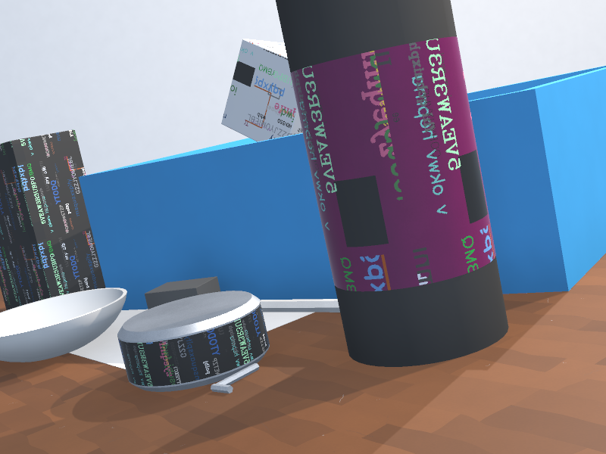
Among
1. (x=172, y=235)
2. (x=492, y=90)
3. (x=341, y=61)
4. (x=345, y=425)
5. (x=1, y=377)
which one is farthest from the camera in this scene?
(x=492, y=90)

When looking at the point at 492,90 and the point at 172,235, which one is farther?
the point at 492,90

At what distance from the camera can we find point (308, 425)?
0.35 metres

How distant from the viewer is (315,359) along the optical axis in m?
0.45

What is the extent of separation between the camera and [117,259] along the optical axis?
685 mm

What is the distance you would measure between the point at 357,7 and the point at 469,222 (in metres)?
0.12

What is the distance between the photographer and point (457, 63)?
15.77 inches

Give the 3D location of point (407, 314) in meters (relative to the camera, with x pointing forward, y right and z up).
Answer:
(0.396, 0.051, -0.043)

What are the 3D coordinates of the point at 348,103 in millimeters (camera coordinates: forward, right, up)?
(385, 22, 59)

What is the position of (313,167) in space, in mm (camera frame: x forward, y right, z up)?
(416, 5, 31)

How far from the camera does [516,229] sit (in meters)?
0.48

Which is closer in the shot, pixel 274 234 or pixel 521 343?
pixel 521 343

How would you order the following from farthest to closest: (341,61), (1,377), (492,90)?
(492,90)
(1,377)
(341,61)

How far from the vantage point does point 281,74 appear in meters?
0.63

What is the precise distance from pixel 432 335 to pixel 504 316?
0.05 metres

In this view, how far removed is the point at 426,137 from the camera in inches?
15.14

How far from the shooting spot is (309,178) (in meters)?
0.56

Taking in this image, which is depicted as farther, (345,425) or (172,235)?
(172,235)

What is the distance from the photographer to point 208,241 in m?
0.62

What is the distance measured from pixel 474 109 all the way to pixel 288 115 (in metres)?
0.19

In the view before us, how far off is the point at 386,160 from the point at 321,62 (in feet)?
0.19

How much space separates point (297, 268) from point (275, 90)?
0.495 ft

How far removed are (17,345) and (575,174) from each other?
383 millimetres
